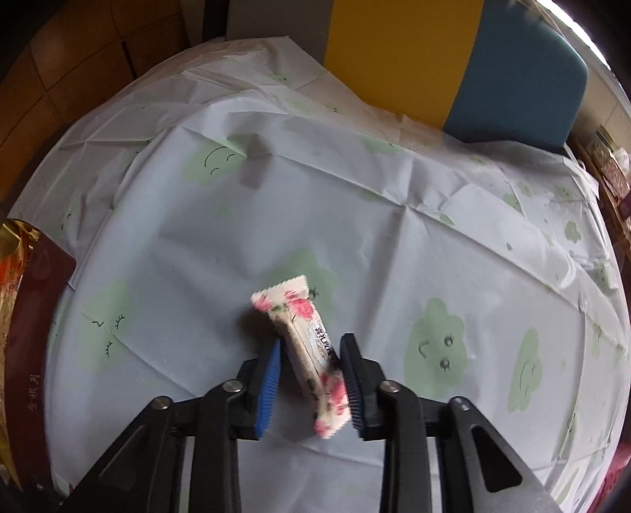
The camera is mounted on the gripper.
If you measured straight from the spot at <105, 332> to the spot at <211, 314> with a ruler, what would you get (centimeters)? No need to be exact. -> Approximately 9 cm
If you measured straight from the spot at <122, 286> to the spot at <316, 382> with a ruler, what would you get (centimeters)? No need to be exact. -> Approximately 14 cm
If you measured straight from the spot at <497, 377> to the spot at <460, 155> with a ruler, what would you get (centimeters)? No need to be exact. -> Approximately 52 cm
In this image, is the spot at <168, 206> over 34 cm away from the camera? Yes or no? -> No
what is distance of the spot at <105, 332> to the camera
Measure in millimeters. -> Approximately 118 mm
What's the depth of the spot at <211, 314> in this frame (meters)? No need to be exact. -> Approximately 0.13 m
